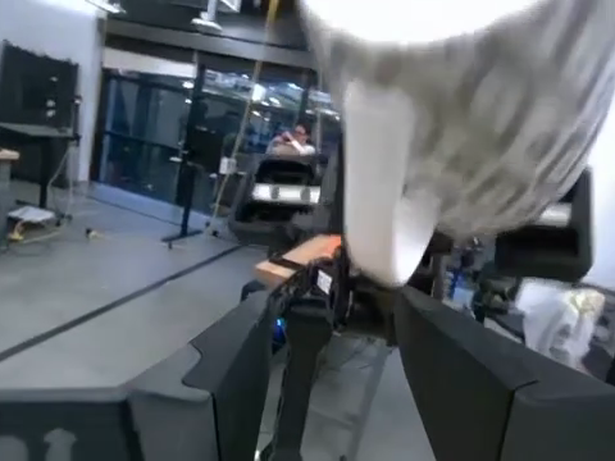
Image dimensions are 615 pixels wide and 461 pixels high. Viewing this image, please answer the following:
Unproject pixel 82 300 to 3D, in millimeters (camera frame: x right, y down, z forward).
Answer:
(-1576, 489, 2833)

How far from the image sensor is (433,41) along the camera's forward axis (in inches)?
3.22

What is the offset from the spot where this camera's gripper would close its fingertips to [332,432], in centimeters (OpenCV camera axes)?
(11.7, 99.1, 195.6)

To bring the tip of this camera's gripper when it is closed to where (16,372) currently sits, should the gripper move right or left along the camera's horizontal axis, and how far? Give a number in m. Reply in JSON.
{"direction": "left", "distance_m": 1.475}

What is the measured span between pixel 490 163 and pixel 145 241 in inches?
176.97

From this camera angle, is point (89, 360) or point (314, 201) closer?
point (314, 201)

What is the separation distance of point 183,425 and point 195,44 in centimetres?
509.9

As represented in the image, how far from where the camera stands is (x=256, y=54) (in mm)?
4472

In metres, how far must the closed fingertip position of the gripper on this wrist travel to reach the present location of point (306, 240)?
0.135

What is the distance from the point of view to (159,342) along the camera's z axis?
2.574m

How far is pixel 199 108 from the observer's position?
4.643 m

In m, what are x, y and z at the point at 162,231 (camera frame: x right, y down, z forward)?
(-1.668, 0.008, 4.692)

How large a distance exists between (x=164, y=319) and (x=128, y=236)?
1.720m

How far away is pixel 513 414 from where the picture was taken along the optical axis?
0.058 m

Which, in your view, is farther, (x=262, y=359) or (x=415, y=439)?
(x=415, y=439)

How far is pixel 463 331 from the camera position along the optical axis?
0.258 ft

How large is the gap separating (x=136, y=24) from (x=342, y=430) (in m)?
4.679

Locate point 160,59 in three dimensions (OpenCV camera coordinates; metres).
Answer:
(-1.659, -1.929, 4.622)

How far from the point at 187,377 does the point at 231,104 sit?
480.9 cm

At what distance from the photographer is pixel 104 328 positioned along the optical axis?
2.573 m

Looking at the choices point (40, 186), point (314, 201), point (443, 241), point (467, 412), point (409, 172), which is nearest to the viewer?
point (467, 412)

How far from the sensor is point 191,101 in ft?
15.173

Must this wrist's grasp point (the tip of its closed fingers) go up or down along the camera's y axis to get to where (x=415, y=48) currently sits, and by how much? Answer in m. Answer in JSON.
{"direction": "up", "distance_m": 0.056}

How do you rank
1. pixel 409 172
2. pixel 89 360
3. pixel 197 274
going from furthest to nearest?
pixel 197 274
pixel 89 360
pixel 409 172

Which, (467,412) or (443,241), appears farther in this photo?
(443,241)

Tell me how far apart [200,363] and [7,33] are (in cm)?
501.9

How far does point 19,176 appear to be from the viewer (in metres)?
4.061
